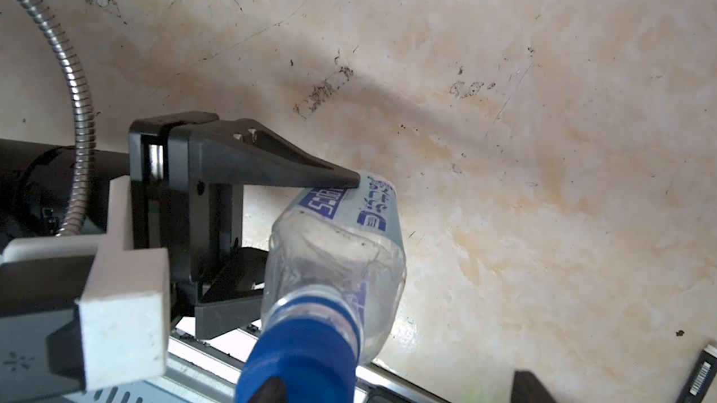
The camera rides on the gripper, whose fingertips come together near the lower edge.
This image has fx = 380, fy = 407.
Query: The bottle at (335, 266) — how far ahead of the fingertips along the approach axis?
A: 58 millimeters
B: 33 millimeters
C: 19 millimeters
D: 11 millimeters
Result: A
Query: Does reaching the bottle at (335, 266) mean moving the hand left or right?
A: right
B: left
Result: B
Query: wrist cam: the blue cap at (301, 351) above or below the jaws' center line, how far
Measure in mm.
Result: Up by 8 millimeters
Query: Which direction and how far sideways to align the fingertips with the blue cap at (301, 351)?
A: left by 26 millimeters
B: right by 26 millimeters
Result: A
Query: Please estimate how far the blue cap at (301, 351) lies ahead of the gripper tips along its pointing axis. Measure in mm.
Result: 7 millimeters
